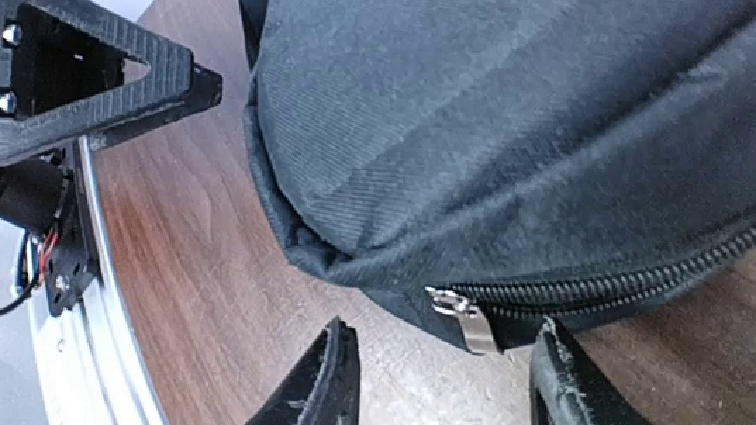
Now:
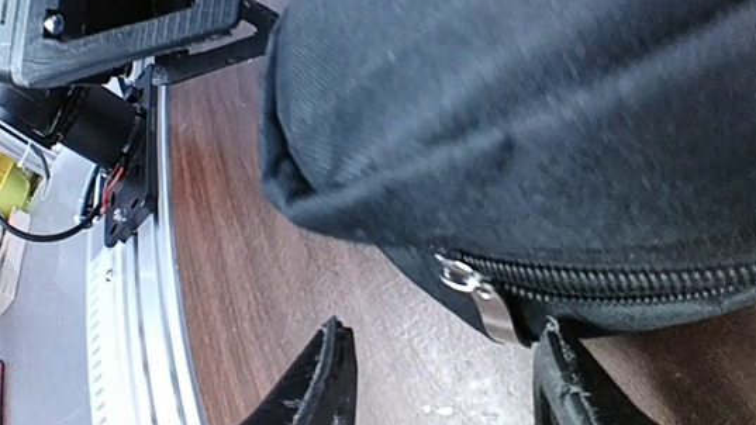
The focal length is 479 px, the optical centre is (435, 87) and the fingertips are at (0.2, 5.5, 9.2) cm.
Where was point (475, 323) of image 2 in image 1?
[455, 341]
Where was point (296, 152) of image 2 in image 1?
[314, 222]
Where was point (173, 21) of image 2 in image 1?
[128, 92]
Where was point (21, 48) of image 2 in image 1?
out of view
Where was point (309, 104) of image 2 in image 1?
[318, 180]
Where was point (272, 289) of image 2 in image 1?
[238, 339]
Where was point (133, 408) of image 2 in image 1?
out of view
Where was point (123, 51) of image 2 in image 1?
[80, 126]
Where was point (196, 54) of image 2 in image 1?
[141, 119]
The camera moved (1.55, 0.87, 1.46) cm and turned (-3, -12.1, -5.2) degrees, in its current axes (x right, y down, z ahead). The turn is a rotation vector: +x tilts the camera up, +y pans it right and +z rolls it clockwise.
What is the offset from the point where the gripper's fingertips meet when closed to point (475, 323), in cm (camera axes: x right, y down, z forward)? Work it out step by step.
Same point in image 1: (455, 341)
Lens distortion: large, but it has little effect on this depth
Without the rotation = (455, 341) rotated by (3, 12.1, 5.2) degrees = (534, 321)
Shift in x = 534 - 475 = 59 px
Pixels from centre = 534 - 435 = 99 px
Depth = (focal length × move right - pixels from centre × move ahead) / shift = (479 × 1.55 - 99 × 1.46) / 59 = (742.45 - 144.54) / 59 = 597.91 / 59 = 10.1 cm
Right of the camera ≈ 0.9 cm
Down from the camera ≈ 5.5 cm
From the fingertips = (right, down, depth) - fingertips = (0.9, 5.5, 10.1) - (0.2, 5.5, 9.2) = (0.7, 0.0, 0.9) cm
Between the fingers? maybe
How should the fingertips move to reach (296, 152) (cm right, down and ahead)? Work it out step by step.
Same point in image 1: (314, 222)
Lens distortion: small
Without the rotation = (314, 222) rotated by (3, 12.1, 5.2) degrees = (408, 185)
Shift in x = 408 - 296 = 112 px
Pixels from centre = 408 - 435 = -27 px
Depth = (focal length × move right - pixels from centre × move ahead) / shift = (479 × 1.55 - (-27) × 1.46) / 112 = (742.45 - (-39.42)) / 112 = 781.87 / 112 = 7.0 cm
Right of the camera = (x - centre x) × depth / focal length = (296 - 435) × 7.0 / 479 = -2.0 cm
Down from the camera = (y - centre y) × depth / focal length = (152 - 87) × 7.0 / 479 = 0.9 cm
From the fingertips = (right, down, depth) - fingertips = (-2.0, 0.9, 7.0) - (0.2, 5.5, 9.2) = (-2.2, -4.6, -2.2) cm
Between the fingers? no
